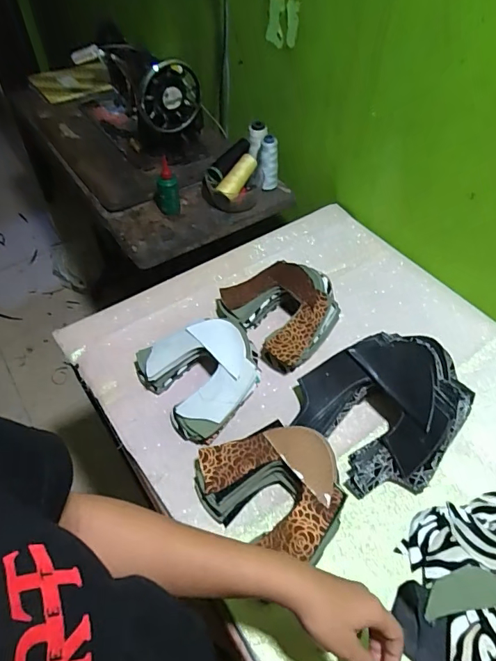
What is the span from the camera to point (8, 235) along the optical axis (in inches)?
76.98

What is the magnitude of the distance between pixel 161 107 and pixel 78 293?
106.1 cm

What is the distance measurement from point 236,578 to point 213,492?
17.0cm

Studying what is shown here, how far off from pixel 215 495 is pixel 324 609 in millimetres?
194

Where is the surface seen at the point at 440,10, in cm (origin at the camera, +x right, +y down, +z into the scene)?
(26.3, -43.8, 61.4)

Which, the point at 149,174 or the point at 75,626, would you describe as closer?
the point at 75,626

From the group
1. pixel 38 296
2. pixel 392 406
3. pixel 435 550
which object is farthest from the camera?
pixel 38 296

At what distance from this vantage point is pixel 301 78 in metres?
0.971

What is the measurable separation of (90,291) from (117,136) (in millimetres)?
844

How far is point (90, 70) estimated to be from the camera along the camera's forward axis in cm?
114.9

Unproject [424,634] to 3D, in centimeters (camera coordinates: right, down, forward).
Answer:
(18.6, 32.1, 47.4)

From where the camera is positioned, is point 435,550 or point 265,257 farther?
point 265,257

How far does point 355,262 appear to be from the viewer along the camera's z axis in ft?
2.758

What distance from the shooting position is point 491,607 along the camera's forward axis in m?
0.472

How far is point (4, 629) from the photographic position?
0.162 metres

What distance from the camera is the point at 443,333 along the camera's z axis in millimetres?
735

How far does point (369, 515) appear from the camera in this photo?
55.5 centimetres

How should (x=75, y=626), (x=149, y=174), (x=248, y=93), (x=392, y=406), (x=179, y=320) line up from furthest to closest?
(x=248, y=93) > (x=149, y=174) > (x=179, y=320) > (x=392, y=406) > (x=75, y=626)

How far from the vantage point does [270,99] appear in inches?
42.16

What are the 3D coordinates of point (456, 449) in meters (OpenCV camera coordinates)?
(0.277, 0.159, 0.597)

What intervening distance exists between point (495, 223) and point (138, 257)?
24.11 inches

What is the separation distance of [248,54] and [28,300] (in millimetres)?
1251
